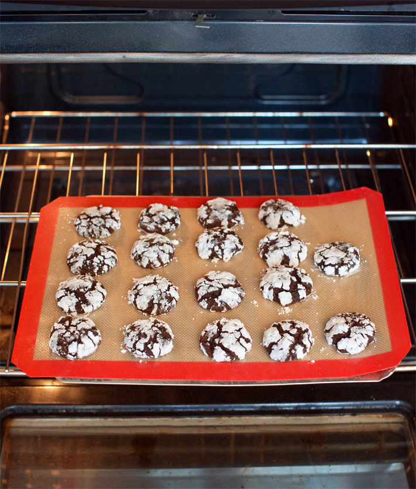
Can the hand, opened 30 millimeters, get around the chocolate crinkle cookie located at (74, 337)?
[A] Yes
[B] No
[B]
Whats the length of the red silicone baking mat
[A] 420 millimeters
[B] 725 millimeters
[A]
I want to know how far the red silicone baking mat is from the camera.
[A] 759 millimeters
[B] 1423 millimeters
[A]
